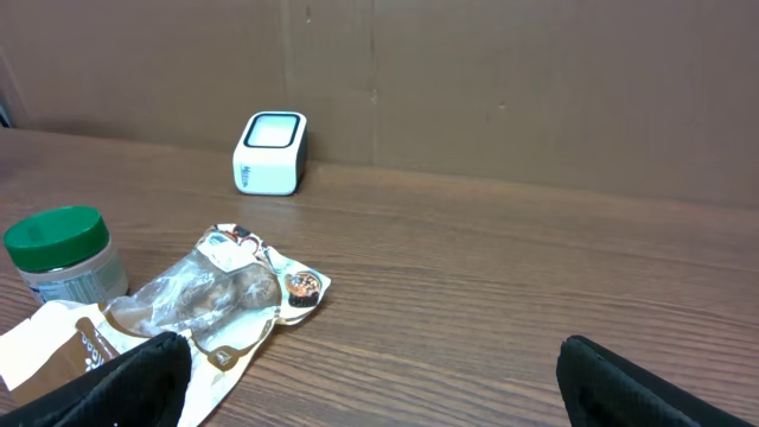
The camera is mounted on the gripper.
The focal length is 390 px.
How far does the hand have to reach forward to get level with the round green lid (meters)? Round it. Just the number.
0.19
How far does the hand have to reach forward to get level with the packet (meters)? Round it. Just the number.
0.20
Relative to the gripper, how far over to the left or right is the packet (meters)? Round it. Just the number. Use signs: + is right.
-0.12
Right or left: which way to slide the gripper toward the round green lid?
left
